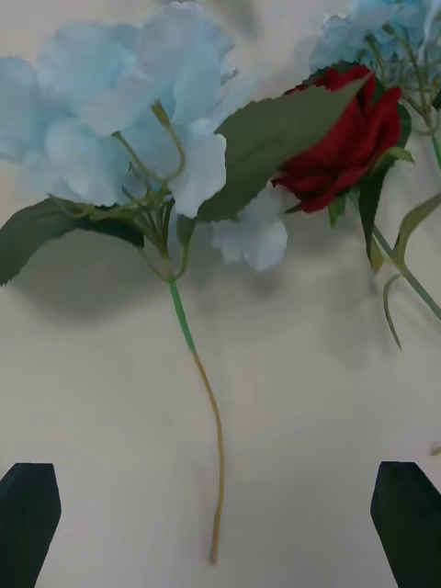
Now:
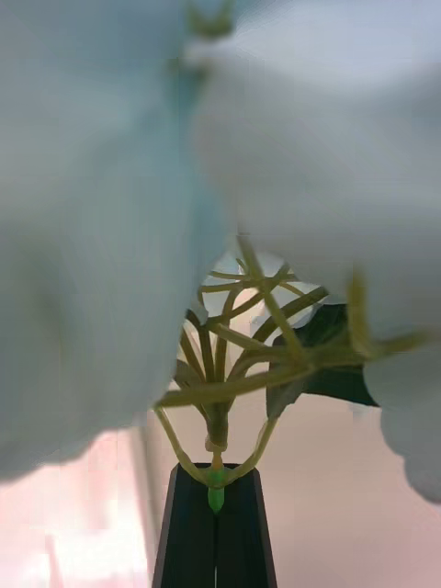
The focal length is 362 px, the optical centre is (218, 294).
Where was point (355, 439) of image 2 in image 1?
[253, 393]
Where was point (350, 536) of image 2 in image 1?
[260, 508]
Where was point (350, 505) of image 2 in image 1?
[256, 472]
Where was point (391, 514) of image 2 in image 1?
[307, 473]
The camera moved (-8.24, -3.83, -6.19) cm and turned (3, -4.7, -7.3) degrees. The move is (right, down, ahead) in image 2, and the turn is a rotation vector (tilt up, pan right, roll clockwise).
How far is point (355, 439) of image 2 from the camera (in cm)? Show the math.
Same point in image 1: (253, 393)
Lens distortion: small
With the camera's turn undone = (253, 393) rotated by (-3, 4.7, 7.3) degrees = (270, 420)
Shift in x = 270 - 355 = -85 px
Pixels from centre = 270 - 218 = 52 px
Depth = (focal length * move right - pixels from centre * move ahead) / shift = (362 * (-8.24) - 52 * (-6.19)) / (-85) = (-2982.88 - (-321.88)) / (-85) = -2661 / (-85) = 31.3 cm
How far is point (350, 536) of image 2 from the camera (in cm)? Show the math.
Same point in image 1: (260, 508)
Lens distortion: small
With the camera's turn undone = (260, 508) rotated by (-3, 4.7, 7.3) degrees = (262, 542)
Shift in x = 262 - 350 = -88 px
Pixels from centre = 262 - 218 = 44 px
Depth = (focal length * move right - pixels from centre * move ahead) / shift = (362 * (-8.24) - 44 * (-6.19)) / (-88) = (-2982.88 - (-272.36)) / (-88) = -2710.52 / (-88) = 30.8 cm
